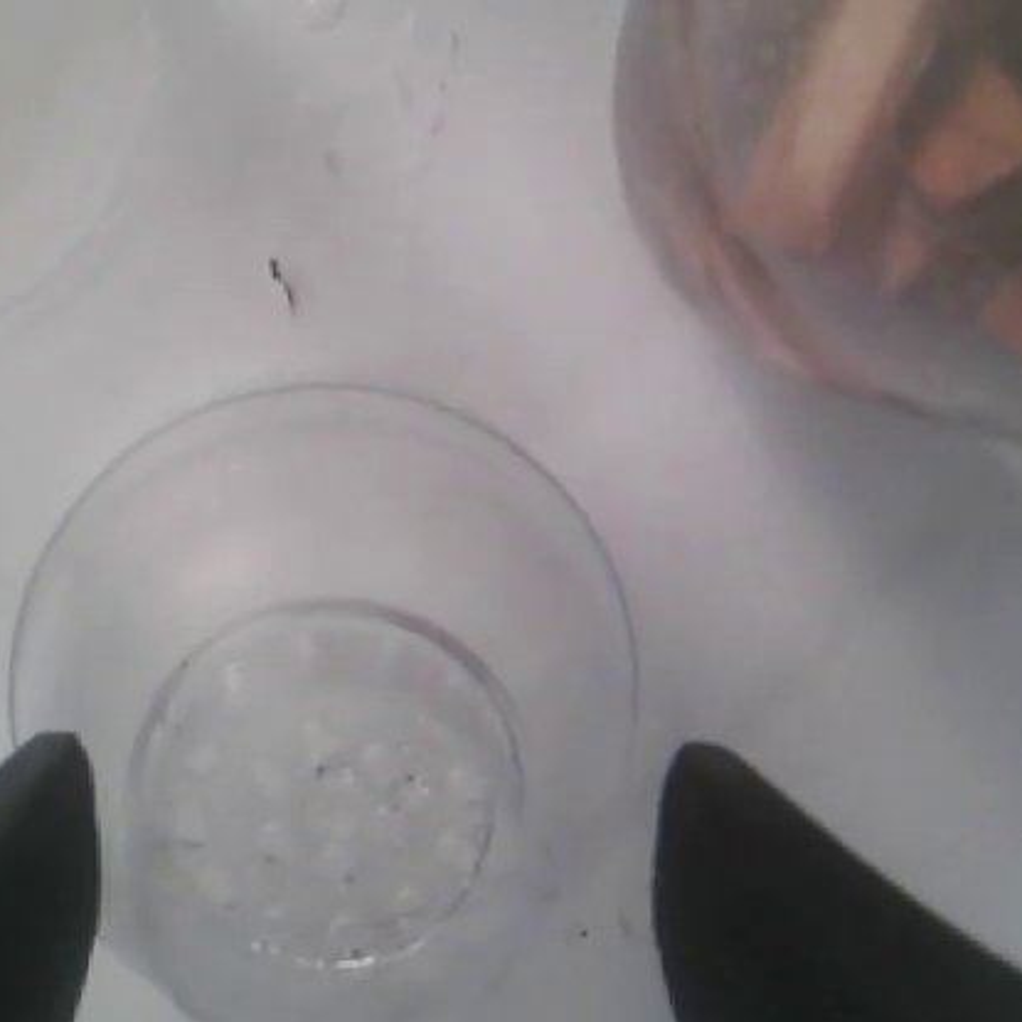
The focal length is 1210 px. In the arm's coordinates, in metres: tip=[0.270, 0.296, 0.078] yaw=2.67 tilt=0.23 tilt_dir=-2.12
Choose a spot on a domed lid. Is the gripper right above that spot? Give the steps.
Domed lid: pixel (321, 730)
Spot straight below the gripper: (362, 702)
Error right in the picture ≈ -0.007 m
Error up in the picture ≈ -0.005 m
Picture right, in the arm's axes = (cos(yaw), sin(yaw)) = (cos(2.67), sin(2.67)) = (-0.891, 0.454)
Picture up, in the arm's axes = (-sin(yaw), cos(yaw)) = (-0.454, -0.891)
Move = error right × picture right + error up × picture up = -0.007 × (-0.891, 0.454) + (-0.005) × (-0.454, -0.891) = (0.009, 0.001) m
New position = tip + move = (0.270, 0.296) + (0.009, 0.001) = (0.279, 0.297) m
Distance to move = √(0.009² + 0.001²) = 0.009 m
Lined up (within 0.02 m)? 0.009 < 0.02, so yes
